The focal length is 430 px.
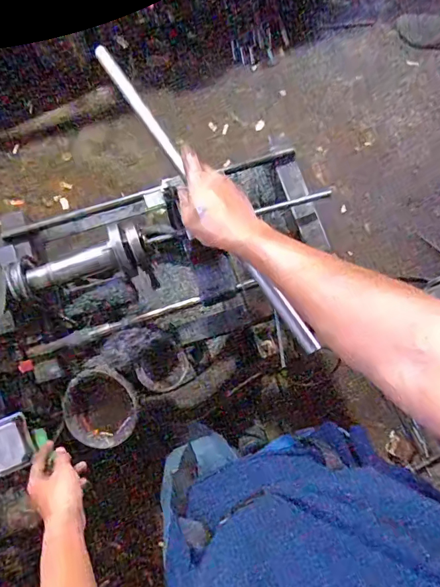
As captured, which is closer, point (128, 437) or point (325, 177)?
point (128, 437)

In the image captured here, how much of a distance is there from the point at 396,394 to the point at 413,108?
1.66m

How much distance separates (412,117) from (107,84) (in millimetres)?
1159

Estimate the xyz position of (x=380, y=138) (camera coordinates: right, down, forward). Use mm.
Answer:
(595, -573, 1575)

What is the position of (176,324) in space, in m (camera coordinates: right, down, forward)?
(-0.074, 0.054, 0.725)

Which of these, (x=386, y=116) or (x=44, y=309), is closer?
(x=44, y=309)

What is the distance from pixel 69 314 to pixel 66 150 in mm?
1074

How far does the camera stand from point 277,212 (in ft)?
2.56

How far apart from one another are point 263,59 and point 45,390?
56.21 inches

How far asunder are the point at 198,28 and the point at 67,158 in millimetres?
670

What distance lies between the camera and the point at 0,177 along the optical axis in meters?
1.53

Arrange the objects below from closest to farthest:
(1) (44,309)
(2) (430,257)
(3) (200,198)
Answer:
(3) (200,198), (1) (44,309), (2) (430,257)

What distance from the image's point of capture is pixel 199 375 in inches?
29.18

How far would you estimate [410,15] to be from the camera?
1.62 m

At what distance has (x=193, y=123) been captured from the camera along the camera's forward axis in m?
1.65

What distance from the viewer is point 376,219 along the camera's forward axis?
1.48 m

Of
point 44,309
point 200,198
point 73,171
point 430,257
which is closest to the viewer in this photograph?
point 200,198

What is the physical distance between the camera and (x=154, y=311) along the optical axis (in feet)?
2.32

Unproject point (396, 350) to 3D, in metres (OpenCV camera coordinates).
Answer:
(0.132, 0.042, 0.319)

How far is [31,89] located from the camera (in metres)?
1.51

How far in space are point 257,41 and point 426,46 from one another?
0.66m

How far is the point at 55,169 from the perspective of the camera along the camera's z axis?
5.053 feet
